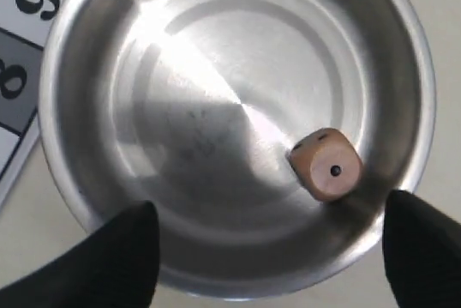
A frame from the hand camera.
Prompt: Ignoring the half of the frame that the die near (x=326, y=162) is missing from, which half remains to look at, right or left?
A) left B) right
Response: B) right

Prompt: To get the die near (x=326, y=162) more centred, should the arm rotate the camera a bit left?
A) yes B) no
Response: B) no

